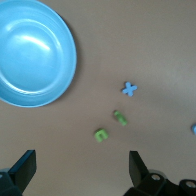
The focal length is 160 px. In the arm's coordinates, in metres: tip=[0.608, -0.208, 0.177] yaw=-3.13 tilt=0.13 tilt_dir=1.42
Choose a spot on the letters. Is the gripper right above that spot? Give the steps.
Letters: at (100, 135)
Going straight down, the gripper lands at: (89, 110)
Gap right in the image ≈ 0.022 m
Gap up in the image ≈ -0.059 m
Image right, in the arm's axes = (cos(yaw), sin(yaw)) = (cos(-3.13), sin(-3.13)) = (-1.000, -0.012)
Image up, in the arm's axes = (-sin(yaw), cos(yaw)) = (0.012, -1.000)
Move = gap right × image right + gap up × image up = 0.022 × (-1.000, -0.012) + (-0.059) × (0.012, -1.000) = (-0.023, 0.059) m
New position = tip + move = (0.608, -0.208) + (-0.023, 0.059) = (0.585, -0.149) m
Length of the move = √((-0.023)² + 0.059²) = 0.063 m
Lined up (within 0.02 m)? 0.063 ≥ 0.02, so no
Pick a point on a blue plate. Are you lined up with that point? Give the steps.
Blue plate: at (23, 52)
Going straight down, the gripper lands at: (89, 110)
Gap right in the image ≈ -0.128 m
Gap up in the image ≈ 0.122 m
Image right, in the arm's axes = (cos(yaw), sin(yaw)) = (cos(-3.13), sin(-3.13)) = (-1.000, -0.012)
Image up, in the arm's axes = (-sin(yaw), cos(yaw)) = (0.012, -1.000)
Move = gap right × image right + gap up × image up = -0.128 × (-1.000, -0.012) + 0.122 × (0.012, -1.000) = (0.129, -0.120) m
New position = tip + move = (0.608, -0.208) + (0.129, -0.120) = (0.737, -0.328) m
Length of the move = √(0.129² + (-0.120)²) = 0.176 m
Lined up (within 0.02 m)? 0.176 ≥ 0.02, so no
